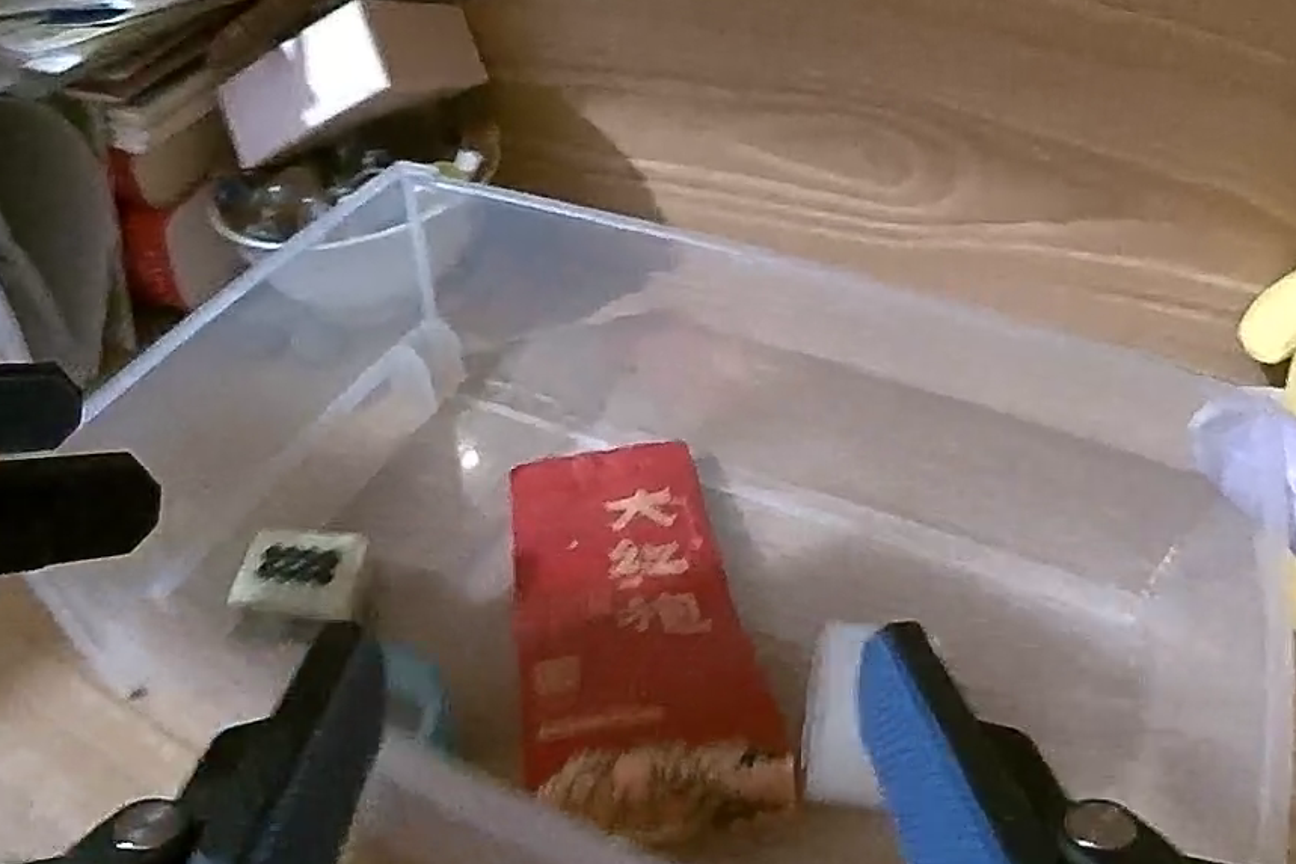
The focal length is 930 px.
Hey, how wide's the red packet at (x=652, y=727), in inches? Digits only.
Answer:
2
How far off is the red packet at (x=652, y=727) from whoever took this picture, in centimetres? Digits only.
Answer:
18
